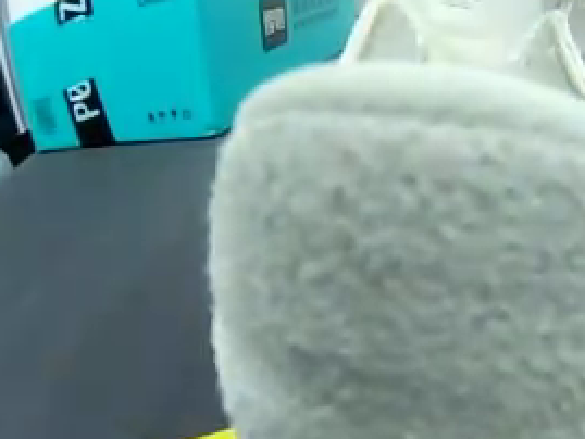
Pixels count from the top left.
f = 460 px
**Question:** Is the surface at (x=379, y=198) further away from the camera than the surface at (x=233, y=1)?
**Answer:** no

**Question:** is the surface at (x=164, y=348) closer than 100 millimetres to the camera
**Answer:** no

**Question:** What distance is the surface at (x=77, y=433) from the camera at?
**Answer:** 154 millimetres

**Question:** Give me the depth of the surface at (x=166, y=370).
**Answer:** 175 millimetres

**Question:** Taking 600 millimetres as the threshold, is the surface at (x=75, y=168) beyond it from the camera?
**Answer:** no

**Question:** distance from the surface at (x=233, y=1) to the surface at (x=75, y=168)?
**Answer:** 209 millimetres

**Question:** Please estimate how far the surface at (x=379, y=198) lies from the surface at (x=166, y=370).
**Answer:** 158 millimetres

